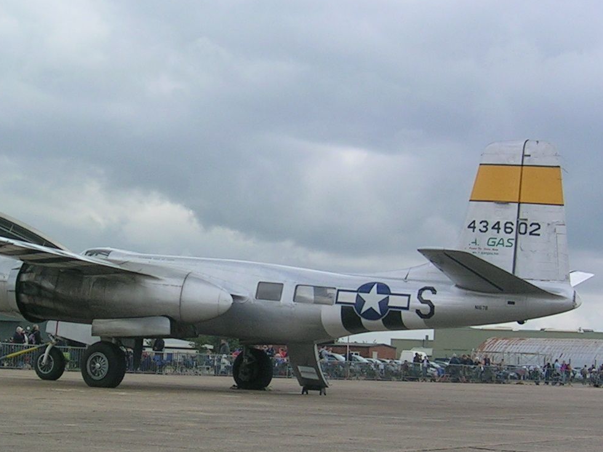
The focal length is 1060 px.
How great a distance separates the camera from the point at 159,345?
40.4 meters

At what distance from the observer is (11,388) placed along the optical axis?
69.9ft

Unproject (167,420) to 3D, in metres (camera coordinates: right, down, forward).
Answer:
(-1.87, 2.72, 14.57)

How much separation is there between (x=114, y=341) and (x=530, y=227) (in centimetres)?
960

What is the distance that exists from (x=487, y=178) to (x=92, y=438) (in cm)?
1467

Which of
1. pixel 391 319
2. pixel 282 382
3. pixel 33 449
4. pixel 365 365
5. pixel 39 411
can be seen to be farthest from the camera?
pixel 365 365

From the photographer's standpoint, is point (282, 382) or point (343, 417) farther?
point (282, 382)

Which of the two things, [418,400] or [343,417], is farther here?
[418,400]

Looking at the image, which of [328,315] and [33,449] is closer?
[33,449]

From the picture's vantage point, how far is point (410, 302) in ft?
76.2

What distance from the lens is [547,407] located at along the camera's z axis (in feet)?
85.1

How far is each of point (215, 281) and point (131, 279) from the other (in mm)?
1963

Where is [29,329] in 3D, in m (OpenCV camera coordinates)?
(-14.37, 5.48, 54.94)

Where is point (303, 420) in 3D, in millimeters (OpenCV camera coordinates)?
(34, 2954, 15975)

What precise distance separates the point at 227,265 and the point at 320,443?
13282mm

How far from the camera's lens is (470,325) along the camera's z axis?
2370cm

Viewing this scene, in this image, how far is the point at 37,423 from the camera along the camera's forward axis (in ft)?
42.6

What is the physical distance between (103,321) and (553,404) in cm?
1187

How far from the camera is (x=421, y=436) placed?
46.1 ft

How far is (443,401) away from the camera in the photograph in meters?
26.4

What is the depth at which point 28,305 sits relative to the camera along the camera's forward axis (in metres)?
25.1

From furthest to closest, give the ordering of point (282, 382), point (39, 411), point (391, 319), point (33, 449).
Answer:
point (282, 382)
point (391, 319)
point (39, 411)
point (33, 449)

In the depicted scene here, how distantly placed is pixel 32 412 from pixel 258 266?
10.9 m
